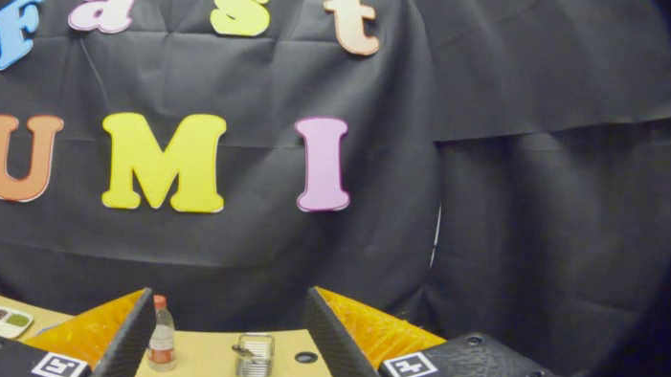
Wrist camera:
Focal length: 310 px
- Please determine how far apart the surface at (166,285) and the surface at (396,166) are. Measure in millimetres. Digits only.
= 831
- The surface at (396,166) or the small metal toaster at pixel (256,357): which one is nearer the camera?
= small metal toaster at pixel (256,357)
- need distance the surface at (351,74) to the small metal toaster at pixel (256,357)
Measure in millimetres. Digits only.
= 963
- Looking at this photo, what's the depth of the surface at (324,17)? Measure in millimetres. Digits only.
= 926
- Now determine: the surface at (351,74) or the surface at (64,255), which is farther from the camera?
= surface at (351,74)
